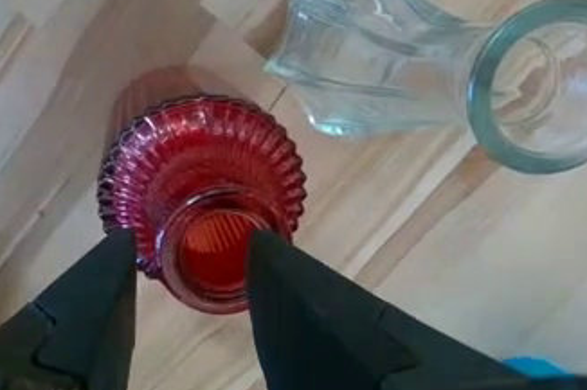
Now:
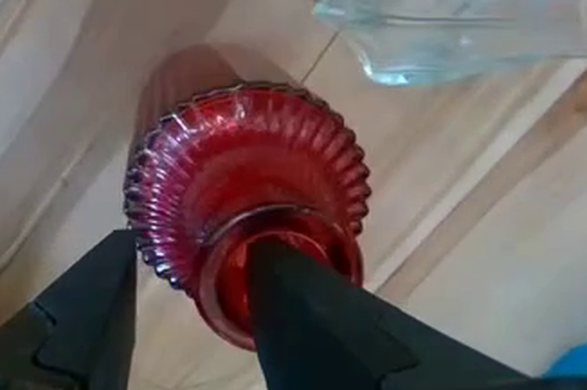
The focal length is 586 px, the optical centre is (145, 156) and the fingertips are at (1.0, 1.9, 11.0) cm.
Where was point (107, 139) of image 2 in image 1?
[80, 177]
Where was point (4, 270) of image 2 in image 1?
out of view
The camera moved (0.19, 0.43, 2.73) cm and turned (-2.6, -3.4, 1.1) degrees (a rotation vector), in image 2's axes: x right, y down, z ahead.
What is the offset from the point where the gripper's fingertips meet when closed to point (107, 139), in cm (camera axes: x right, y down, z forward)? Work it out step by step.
Same point in image 1: (80, 177)
Lens distortion: small
With the camera's turn undone = (80, 177) rotated by (2.6, 3.4, -1.1) degrees = (115, 151)
Parallax in y = 151 - 139 = 12 px
Pixels from centre = 151 - 156 = -5 px
Depth = (focal length × move down - pixels from centre × move ahead) / parallax = (586 × 0.43 - (-5) × 2.73) / 12 = (251.98 - (-13.65)) / 12 = 265.63 / 12 = 22.1 cm
Right of the camera = (x - centre x) × depth / focal length = (107 - 145) × 22.1 / 586 = -1.4 cm
Down from the camera = (y - centre y) × depth / focal length = (139 - 156) × 22.1 / 586 = -0.6 cm
From the fingertips = (right, down, depth) - fingertips = (-1.4, -0.6, 22.1) - (1.0, 1.9, 11.0) = (-2.4, -2.5, 11.1) cm
Would the fingertips close on that exact spot? no
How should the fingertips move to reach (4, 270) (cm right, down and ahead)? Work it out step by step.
Same point in image 1: out of view, so can't triangulate
Estimated depth ≈ 24.3 cm
Right of the camera = (x - centre x) × depth / focal length = (4 - 145) × 24.3 / 586 = -5.8 cm
Down from the camera = (y - centre y) × depth / focal length = (270 - 156) × 24.3 / 586 = 4.7 cm
From the fingertips = (right, down, depth) - fingertips = (-5.8, 4.7, 24.3) - (1.0, 1.9, 11.0) = (-6.8, 2.8, 13.3) cm
Would the fingertips close on that exact spot? no
